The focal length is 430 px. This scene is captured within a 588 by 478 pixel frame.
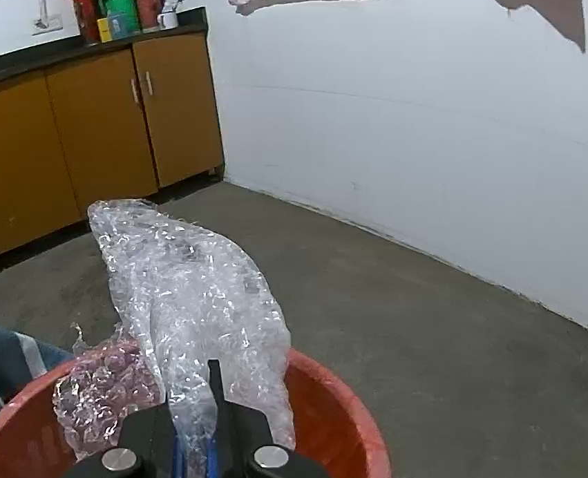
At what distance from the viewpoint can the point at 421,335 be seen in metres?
1.046

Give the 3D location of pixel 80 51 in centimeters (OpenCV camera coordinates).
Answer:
(-78.4, -75.3, 139.0)

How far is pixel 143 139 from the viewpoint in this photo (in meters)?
1.699

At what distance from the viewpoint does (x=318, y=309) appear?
1161 millimetres

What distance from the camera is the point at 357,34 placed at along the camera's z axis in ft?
4.082

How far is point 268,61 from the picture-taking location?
1570 mm

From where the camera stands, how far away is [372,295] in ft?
3.970

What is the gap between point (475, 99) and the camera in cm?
106.4

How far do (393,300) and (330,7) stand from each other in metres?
0.936

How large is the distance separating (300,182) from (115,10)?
3.981 ft

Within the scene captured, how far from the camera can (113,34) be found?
1.643 metres

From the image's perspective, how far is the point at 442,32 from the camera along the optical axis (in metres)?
1.046

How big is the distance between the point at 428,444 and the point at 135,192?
1.517m

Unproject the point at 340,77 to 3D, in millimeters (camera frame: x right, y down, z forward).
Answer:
(174, -539, 1366)

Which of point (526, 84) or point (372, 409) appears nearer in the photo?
point (372, 409)

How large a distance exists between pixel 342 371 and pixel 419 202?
644 millimetres

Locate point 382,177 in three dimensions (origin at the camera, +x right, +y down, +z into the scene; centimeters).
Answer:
(30.4, -20.8, 141.6)

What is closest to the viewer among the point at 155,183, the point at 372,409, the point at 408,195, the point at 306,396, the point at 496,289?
the point at 306,396

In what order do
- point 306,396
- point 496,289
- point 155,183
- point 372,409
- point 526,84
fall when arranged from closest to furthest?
point 306,396
point 372,409
point 526,84
point 496,289
point 155,183

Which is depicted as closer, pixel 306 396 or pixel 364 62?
pixel 306 396

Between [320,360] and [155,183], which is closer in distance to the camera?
[320,360]

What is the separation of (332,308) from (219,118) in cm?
116.4

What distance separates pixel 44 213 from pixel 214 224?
692 millimetres
